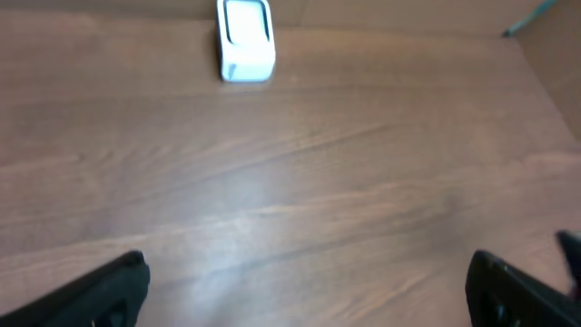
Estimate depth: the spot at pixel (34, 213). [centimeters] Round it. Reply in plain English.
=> 36 cm or so.
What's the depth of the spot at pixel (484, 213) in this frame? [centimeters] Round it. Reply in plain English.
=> I'd say 60 cm.
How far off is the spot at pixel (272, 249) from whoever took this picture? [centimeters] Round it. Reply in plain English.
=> Somewhere near 44 cm.
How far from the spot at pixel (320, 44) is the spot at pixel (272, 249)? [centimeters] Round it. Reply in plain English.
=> approx 43 cm
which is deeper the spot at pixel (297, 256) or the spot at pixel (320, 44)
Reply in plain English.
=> I think the spot at pixel (320, 44).
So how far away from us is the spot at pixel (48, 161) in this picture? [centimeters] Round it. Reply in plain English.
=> Somewhere near 39 cm.
